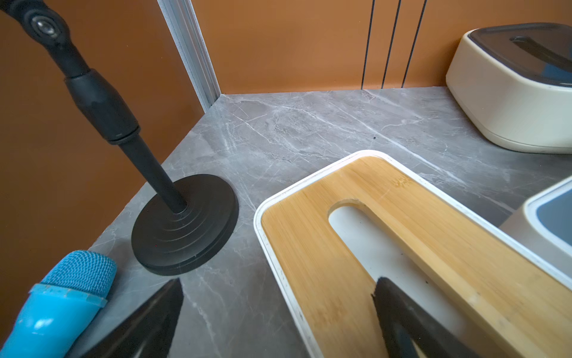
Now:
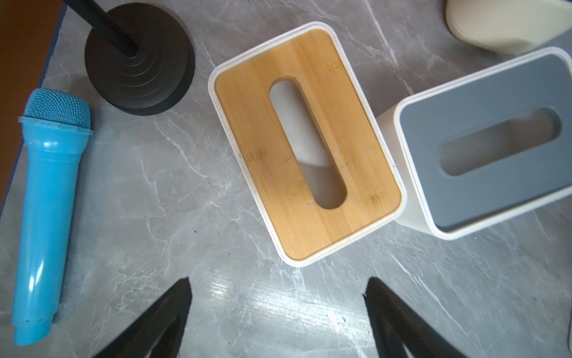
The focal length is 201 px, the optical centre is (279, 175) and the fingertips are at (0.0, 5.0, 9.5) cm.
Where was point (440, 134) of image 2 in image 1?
out of view
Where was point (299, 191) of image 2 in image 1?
out of view
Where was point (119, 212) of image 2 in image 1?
out of view
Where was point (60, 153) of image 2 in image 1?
[49, 337]
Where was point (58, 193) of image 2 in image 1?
out of view
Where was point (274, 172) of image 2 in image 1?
[366, 344]
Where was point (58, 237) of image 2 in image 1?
out of view
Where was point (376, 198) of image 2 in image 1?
out of view
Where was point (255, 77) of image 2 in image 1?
[308, 205]
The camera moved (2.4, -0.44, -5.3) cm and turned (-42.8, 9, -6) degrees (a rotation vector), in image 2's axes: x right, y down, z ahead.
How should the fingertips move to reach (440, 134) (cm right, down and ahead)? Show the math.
In image 1: out of view, so can't triangulate
Depth ≈ 18.1 cm
Right of the camera ≈ 14.5 cm
Down from the camera ≈ -3.5 cm
Offset = (right, down, depth) - fingertips = (14.5, -3.5, 18.1) - (0.0, 5.0, 9.5) = (14.5, -8.5, 8.6) cm
If I closed now, would that point be between the fingertips? no
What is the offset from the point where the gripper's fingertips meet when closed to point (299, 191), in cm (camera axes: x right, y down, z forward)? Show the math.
In image 1: out of view, so can't triangulate
Depth ≈ 17.5 cm
Right of the camera = (x - centre x) * depth / focal length = (299 - 279) * 17.5 / 201 = 1.7 cm
Down from the camera = (y - centre y) * depth / focal length = (191 - 175) * 17.5 / 201 = 1.4 cm
Offset = (right, down, depth) - fingertips = (1.7, 1.4, 17.5) - (0.0, 5.0, 9.5) = (1.7, -3.6, 8.0) cm
If I closed now, would that point be between the fingertips? no
